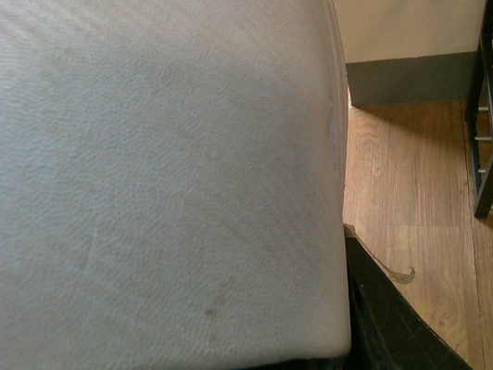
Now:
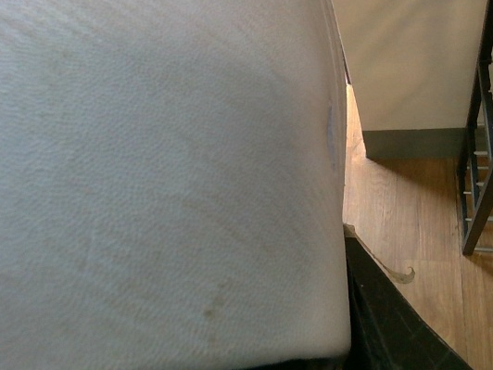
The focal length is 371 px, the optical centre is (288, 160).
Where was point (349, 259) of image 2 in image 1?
on the gripper
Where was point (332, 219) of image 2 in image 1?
on the gripper
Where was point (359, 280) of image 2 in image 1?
on the gripper
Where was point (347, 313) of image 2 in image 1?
on the gripper
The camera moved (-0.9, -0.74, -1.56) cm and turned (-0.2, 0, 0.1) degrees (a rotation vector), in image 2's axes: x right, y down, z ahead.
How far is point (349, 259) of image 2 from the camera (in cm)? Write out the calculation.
Same point in image 1: it moves with the camera, so can't triangulate
Depth ≈ 7.5 cm
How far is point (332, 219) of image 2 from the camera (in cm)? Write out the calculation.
Same point in image 1: it moves with the camera, so can't triangulate
Depth ≈ 7.2 cm
